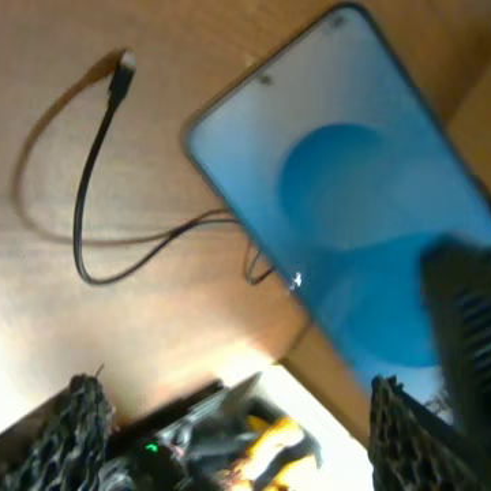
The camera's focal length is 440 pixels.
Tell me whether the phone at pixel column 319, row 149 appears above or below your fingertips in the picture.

Above

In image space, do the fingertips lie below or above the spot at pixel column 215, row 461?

Above

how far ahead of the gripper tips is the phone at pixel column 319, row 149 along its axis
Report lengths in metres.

0.077 metres

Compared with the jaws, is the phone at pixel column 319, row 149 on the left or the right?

Right

